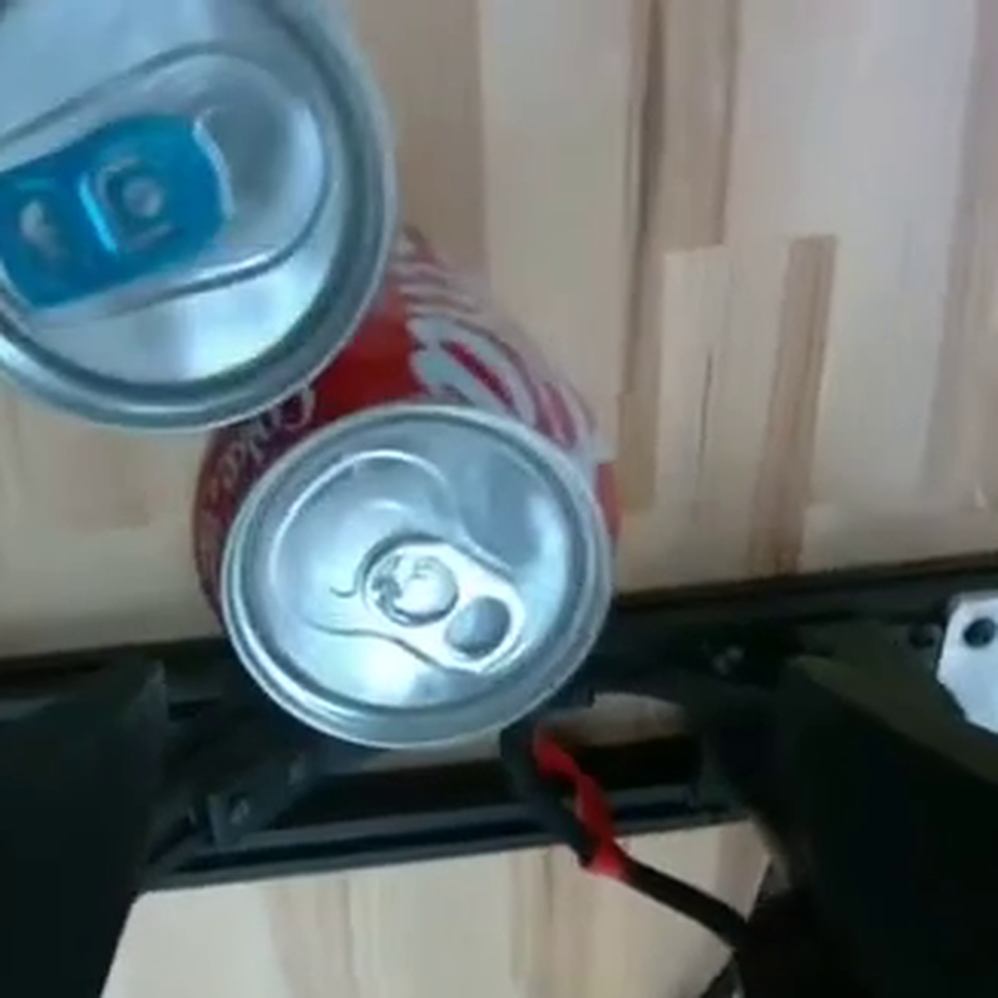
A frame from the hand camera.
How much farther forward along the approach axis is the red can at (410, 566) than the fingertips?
0.031m
